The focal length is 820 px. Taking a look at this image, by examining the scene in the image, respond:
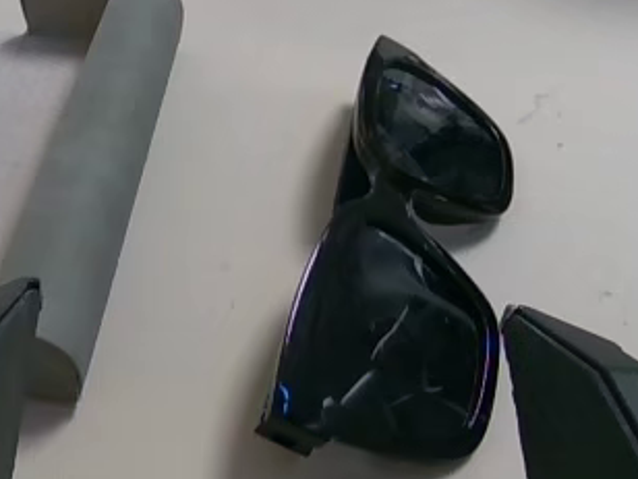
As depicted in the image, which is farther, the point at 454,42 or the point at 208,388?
the point at 454,42

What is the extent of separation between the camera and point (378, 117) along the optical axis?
0.790 ft

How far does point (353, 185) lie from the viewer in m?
0.231

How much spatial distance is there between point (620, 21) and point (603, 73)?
0.037 meters

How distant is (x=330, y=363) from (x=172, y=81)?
0.450 feet

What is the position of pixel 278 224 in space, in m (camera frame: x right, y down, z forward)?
(-0.012, -0.004, 0.238)

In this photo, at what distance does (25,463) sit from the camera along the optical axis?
17.7 cm

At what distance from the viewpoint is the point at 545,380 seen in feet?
0.381

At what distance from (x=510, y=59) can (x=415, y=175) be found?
0.097 meters

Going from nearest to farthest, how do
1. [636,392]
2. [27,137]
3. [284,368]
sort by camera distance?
[636,392]
[284,368]
[27,137]

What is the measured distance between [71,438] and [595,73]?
0.724 feet

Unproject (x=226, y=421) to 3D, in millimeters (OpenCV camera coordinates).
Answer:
(-22, 43, 191)

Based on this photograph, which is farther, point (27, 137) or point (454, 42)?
point (454, 42)

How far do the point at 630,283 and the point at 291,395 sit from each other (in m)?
0.109

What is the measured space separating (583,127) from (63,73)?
0.174m

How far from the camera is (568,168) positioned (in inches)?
10.51

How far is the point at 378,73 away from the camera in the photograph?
257 millimetres

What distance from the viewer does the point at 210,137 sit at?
262mm

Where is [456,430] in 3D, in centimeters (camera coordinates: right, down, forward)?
(3.1, 4.4, 19.2)

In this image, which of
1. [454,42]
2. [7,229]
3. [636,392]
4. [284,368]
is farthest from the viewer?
[454,42]

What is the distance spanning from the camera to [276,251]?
0.230 meters

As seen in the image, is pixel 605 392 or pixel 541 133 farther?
pixel 541 133

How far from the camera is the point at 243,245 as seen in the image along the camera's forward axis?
0.758 feet
